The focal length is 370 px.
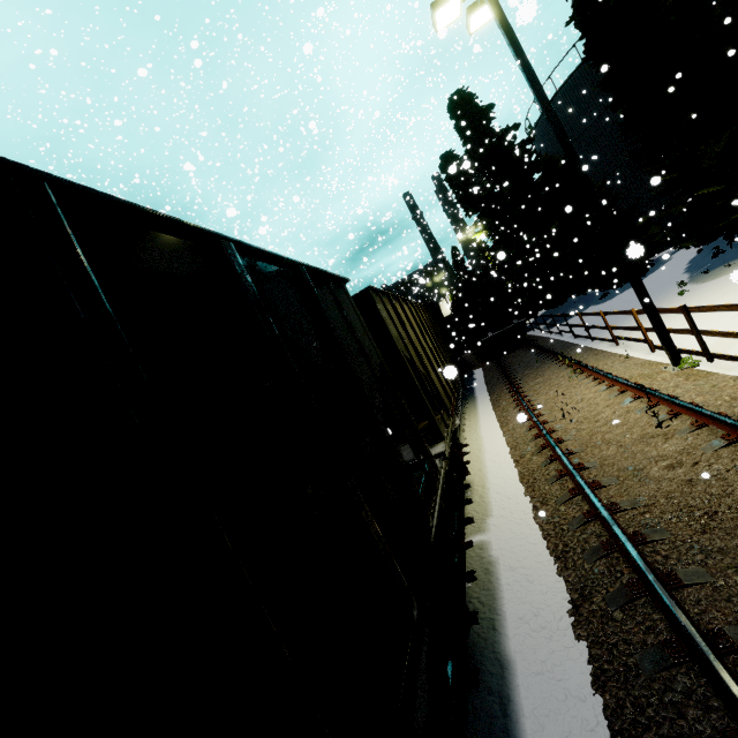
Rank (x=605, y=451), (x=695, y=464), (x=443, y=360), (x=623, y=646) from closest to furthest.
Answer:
(x=623, y=646), (x=695, y=464), (x=605, y=451), (x=443, y=360)

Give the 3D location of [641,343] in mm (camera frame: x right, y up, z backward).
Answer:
(8522, 811, -11531)

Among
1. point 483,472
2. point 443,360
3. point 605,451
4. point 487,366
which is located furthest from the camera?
point 487,366

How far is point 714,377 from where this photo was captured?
712 cm

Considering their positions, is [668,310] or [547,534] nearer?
[547,534]

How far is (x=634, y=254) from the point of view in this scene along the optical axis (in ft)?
15.1

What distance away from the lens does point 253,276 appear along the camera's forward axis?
2.72 meters

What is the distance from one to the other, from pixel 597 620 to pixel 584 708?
84cm

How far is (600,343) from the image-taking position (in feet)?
47.5

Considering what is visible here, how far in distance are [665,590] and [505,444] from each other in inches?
234

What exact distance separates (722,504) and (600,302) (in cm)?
2028

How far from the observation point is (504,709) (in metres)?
3.13

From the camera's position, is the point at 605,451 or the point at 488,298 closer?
the point at 605,451

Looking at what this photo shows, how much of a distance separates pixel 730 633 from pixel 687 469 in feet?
8.56

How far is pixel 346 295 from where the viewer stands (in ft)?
15.9

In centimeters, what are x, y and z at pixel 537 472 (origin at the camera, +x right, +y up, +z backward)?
(314, -192, -686)

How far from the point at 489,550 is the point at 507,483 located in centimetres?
207

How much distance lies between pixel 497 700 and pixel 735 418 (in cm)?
525

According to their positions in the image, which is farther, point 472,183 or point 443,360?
point 472,183

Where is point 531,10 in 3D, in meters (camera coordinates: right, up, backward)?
(1.34, 2.96, -3.05)

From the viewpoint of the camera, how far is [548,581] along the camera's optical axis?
433cm

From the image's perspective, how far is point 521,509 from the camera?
600cm

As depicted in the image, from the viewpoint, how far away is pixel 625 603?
3512 mm
